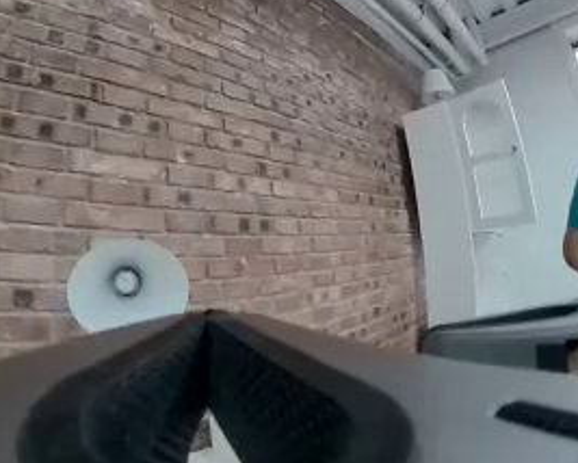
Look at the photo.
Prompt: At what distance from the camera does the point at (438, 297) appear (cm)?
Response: 167.0 cm

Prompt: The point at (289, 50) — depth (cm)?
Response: 114.8 cm

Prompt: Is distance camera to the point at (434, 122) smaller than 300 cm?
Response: Yes

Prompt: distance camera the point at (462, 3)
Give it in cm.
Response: 212.9 cm

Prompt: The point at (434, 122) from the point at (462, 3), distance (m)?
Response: 1.415 m

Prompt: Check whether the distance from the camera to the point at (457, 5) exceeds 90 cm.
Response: Yes

